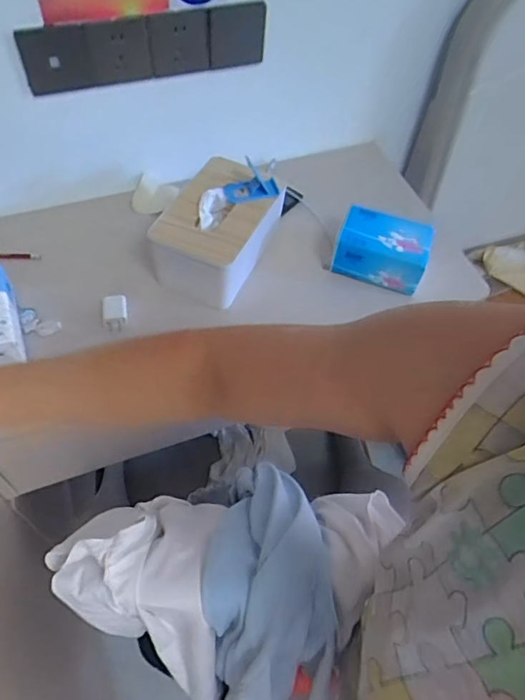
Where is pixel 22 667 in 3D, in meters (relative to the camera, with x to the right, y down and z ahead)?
(-0.477, 0.631, 1.045)

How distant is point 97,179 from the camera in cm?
95.6

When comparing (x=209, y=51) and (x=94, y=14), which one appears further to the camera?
(x=209, y=51)

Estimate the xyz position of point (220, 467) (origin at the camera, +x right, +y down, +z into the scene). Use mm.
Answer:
(-76, 214, 957)

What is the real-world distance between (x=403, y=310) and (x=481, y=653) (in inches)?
7.09

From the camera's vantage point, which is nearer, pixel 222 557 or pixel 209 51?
pixel 222 557

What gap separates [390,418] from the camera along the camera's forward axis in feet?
0.97

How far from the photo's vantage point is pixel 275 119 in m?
1.07

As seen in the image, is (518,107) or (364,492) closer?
(364,492)

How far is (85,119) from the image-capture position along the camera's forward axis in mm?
809

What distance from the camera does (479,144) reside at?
108.4 centimetres

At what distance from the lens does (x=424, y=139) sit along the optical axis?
1006mm

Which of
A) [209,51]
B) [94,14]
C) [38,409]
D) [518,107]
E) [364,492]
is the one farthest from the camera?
[518,107]

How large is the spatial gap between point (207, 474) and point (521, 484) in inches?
30.55

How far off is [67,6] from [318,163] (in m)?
0.53

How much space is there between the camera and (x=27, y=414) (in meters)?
0.41

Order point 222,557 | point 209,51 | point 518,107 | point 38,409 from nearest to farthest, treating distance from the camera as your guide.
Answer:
point 38,409 < point 222,557 < point 209,51 < point 518,107

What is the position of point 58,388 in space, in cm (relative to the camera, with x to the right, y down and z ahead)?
(-15.7, 2.9, 40.3)

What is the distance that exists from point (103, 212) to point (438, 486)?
0.75 meters

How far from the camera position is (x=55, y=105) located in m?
0.78

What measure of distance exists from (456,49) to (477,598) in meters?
0.91

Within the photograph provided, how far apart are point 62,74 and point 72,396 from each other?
526 millimetres

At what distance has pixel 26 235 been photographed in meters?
0.82
